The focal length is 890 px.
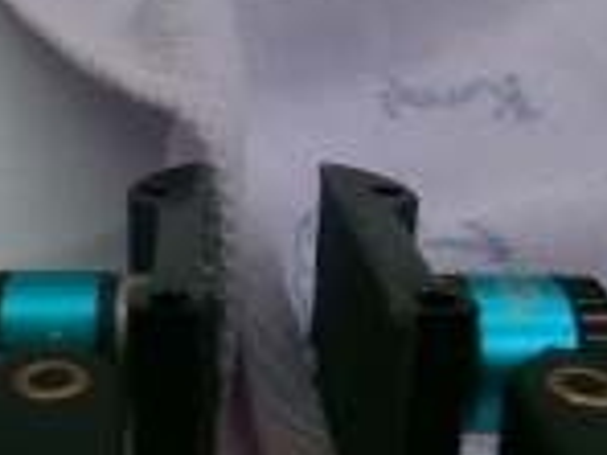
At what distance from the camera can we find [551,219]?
0.120m

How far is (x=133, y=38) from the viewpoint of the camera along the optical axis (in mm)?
127

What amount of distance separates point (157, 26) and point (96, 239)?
0.032 metres

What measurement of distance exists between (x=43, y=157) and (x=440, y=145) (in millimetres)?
57

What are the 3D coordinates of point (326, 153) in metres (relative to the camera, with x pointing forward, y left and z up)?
(0.123, -0.003, 0.010)

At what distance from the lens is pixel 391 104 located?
0.435ft

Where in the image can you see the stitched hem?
(239, 325)

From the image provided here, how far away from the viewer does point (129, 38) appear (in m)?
0.127

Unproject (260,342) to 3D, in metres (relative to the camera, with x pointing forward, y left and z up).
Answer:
(0.100, 0.005, -0.013)

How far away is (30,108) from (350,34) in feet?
0.163

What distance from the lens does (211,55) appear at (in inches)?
4.72

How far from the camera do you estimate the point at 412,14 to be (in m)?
0.141

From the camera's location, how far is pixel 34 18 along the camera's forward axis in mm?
131

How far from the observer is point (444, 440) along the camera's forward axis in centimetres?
7.7

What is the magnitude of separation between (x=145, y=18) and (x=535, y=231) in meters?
0.063
